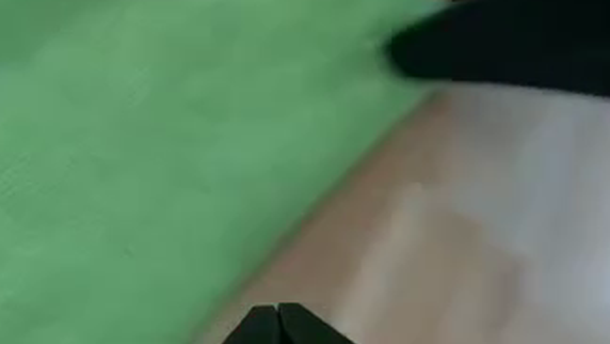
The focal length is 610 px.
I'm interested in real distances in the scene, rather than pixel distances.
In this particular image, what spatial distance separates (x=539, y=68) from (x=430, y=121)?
0.132 ft

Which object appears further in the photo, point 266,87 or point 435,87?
point 435,87

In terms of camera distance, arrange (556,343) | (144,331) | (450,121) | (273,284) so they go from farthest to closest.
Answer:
1. (450,121)
2. (556,343)
3. (273,284)
4. (144,331)

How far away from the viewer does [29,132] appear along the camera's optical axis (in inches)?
5.25

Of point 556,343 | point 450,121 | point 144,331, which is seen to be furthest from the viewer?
point 450,121

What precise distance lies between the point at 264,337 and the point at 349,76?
0.118m

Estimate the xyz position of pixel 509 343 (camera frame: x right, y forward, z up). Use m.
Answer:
(0.056, 0.176, -0.048)

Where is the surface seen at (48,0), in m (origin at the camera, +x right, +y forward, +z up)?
(-0.066, 0.152, 0.044)

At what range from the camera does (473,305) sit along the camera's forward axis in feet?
0.580

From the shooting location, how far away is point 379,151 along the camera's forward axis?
0.192 m

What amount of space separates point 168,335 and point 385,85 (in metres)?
0.110

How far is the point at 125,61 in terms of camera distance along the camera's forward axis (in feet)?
0.509

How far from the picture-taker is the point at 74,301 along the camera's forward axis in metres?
0.120

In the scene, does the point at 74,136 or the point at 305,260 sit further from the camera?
the point at 305,260

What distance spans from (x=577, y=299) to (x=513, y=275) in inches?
0.90

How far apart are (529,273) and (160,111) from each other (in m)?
0.120

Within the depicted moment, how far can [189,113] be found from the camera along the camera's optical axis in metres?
0.156

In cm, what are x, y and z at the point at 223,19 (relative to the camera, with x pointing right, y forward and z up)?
(-2.4, 17.6, 4.3)

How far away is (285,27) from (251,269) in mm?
77

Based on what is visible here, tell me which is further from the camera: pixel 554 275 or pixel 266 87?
pixel 554 275

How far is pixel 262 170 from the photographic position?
0.159 meters

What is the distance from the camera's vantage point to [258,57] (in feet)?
0.578

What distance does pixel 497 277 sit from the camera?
0.186 meters
